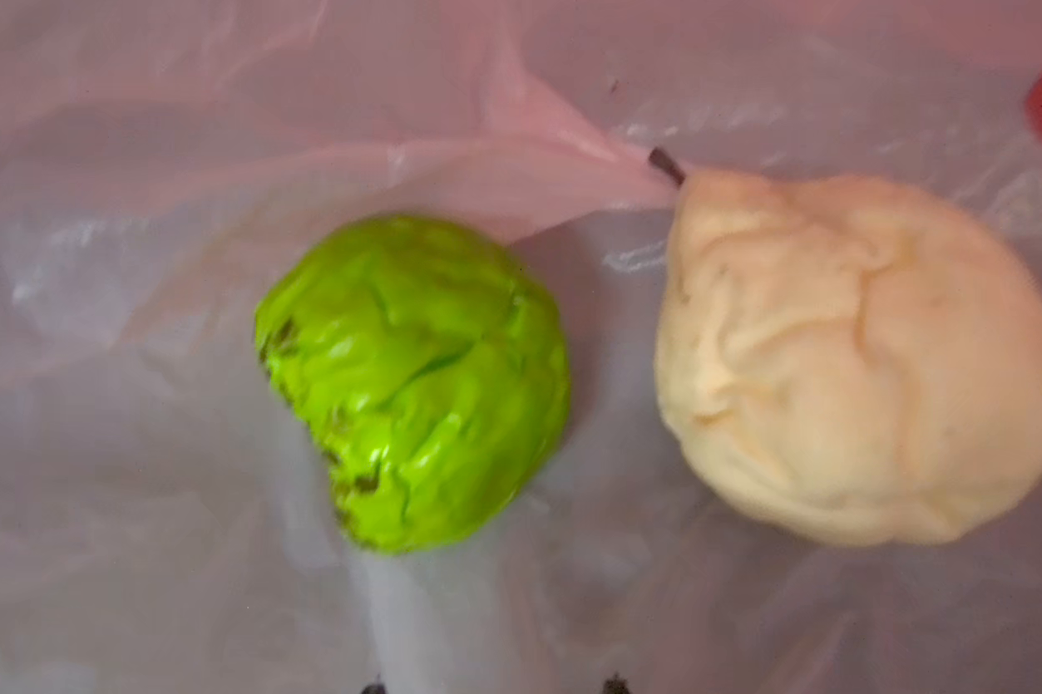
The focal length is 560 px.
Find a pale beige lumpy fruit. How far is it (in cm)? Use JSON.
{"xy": [861, 359], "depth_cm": 9.3}
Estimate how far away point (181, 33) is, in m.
0.25
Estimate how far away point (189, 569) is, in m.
0.17
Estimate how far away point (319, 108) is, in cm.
21.7
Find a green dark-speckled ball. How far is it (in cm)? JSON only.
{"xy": [412, 384], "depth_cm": 11.2}
